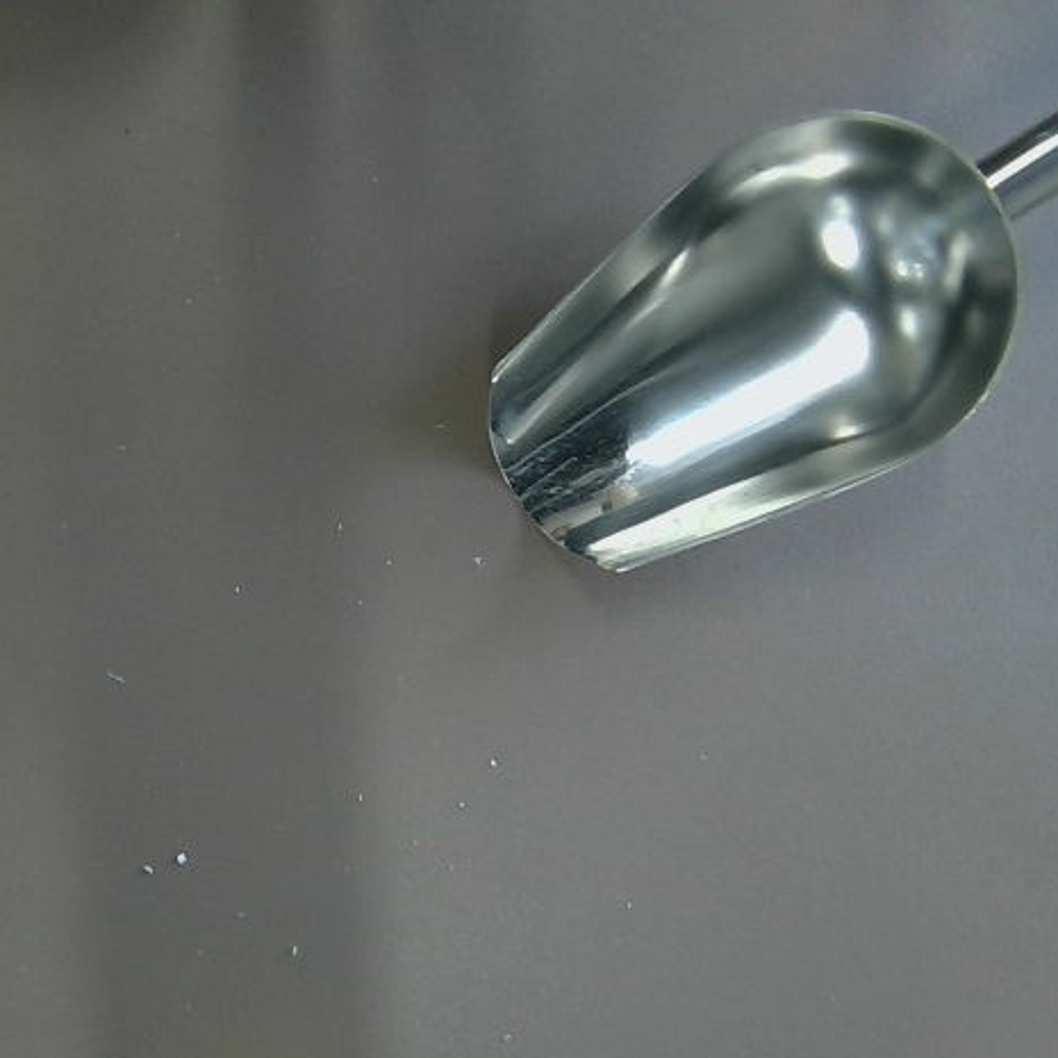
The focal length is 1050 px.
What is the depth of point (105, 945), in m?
0.330
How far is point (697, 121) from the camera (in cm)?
31.6
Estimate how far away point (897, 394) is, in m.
0.288
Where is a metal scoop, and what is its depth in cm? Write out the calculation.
Location: (749, 342)
Endpoints: (785, 129), (923, 446)
Size in pixels = √((923 - 785)² + (446 - 129)²) = 346 px
Physical size ≈ 9.4 cm
Distance from the camera = focal length · physical size / size in pixels = 1050 · 9.4 / 346 = 28.5 cm
